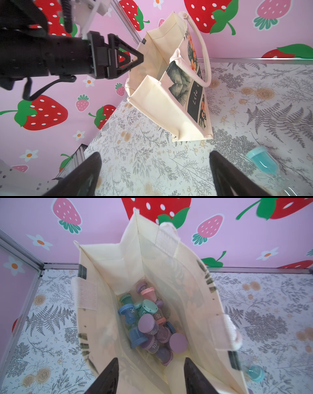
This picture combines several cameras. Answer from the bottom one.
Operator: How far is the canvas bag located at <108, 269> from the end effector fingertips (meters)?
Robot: 0.172
